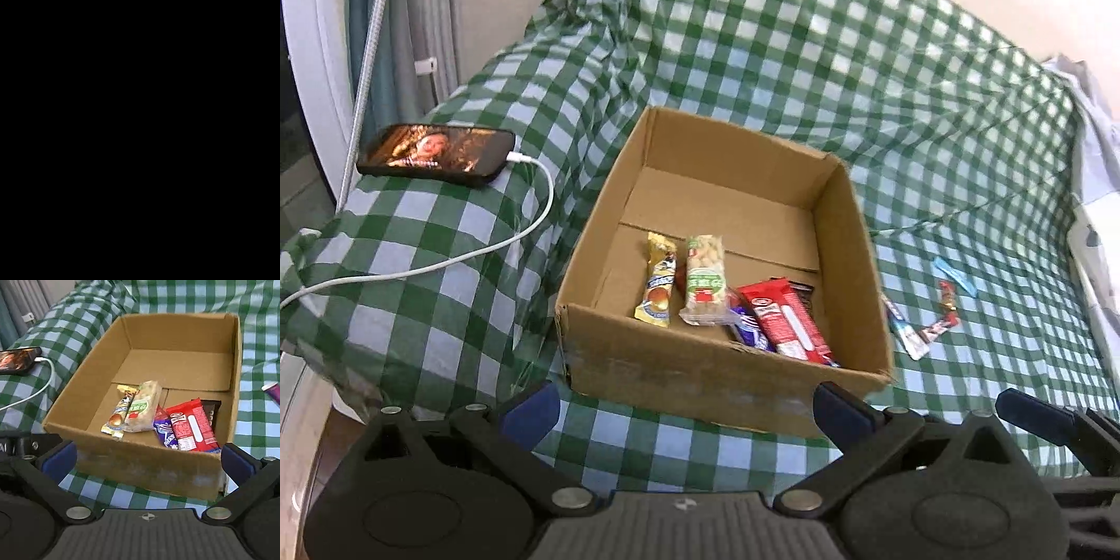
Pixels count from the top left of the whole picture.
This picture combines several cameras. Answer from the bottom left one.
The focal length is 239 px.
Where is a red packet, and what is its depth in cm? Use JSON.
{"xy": [191, 428], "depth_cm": 36.7}
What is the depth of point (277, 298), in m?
0.521
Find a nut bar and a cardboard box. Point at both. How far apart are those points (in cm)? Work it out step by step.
Nut bar: at (144, 410), depth ≈ 39.6 cm
Cardboard box: at (170, 379), depth ≈ 50.5 cm
Offset across the image ≈ 7.9 cm
Depth offset = 50.5 − 39.6 = 10.9 cm
Distance = √(offset across the image² + depth offset²) = √(7.9² + 10.9²) = 13.5 cm
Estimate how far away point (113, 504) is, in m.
0.354
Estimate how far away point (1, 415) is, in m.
0.358
